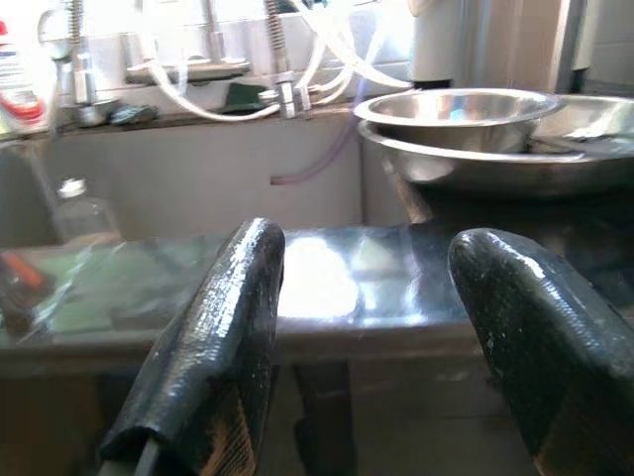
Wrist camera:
For this image, determine the depth of the steel bowl at x=457, y=104. Report lengths in m. No need to be exact.
Answer: 0.30m
For this image, determine the depth of pixel x=541, y=95. Report lengths in m. No need to be exact.
Answer: 0.26m
For this image, determine the depth of pixel x=18, y=154. Report lengths in m. No need to be exact.
Answer: 0.60m
For this image, determine the depth of pixel x=333, y=138. Report lengths in m. No need to be exact.
Answer: 0.59m
For this image, determine the depth of pixel x=385, y=247. Report lengths in m. No need to be exact.
Answer: 0.17m
For this image, determine the depth of pixel x=104, y=288. Report lengths in m. No need to be exact.
Answer: 0.16m
What is the distance between the steel bowl at x=457, y=104 and pixel x=385, y=247, measured point to point in m? No need to be exact.
Answer: 0.18m
